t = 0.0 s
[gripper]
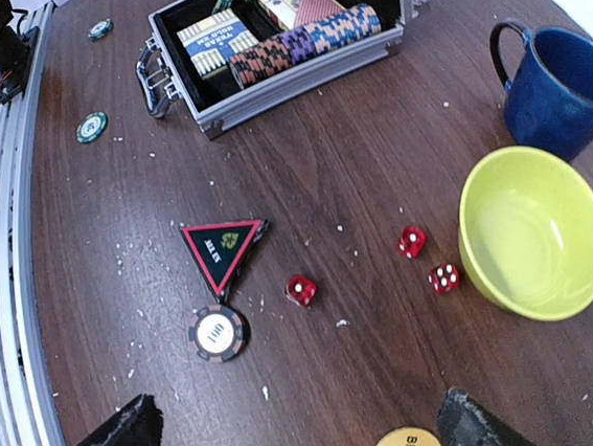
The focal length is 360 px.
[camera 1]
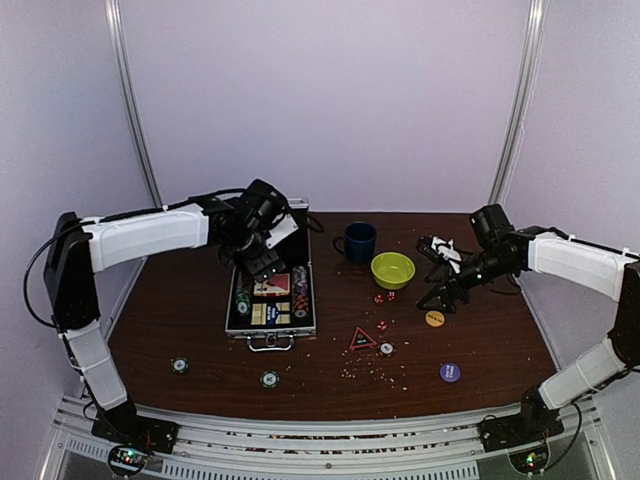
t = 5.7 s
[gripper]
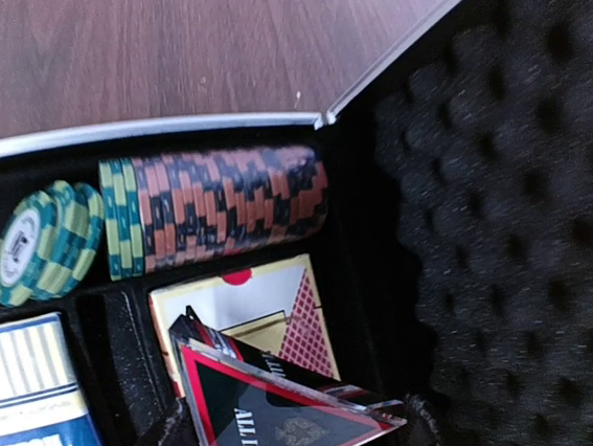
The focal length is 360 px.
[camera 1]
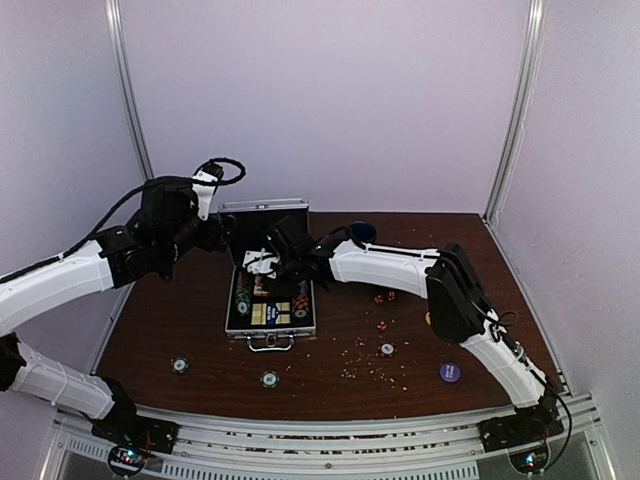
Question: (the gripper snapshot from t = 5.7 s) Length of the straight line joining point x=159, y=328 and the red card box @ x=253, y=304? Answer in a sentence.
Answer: They're about 3.5 cm apart.

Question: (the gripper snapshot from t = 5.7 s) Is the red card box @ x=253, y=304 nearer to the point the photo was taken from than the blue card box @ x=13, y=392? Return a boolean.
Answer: false

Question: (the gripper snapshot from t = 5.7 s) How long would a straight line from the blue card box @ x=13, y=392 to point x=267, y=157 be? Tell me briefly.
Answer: Around 11.8 cm.

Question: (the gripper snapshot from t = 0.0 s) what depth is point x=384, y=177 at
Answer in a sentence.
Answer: Its depth is about 26.3 cm.

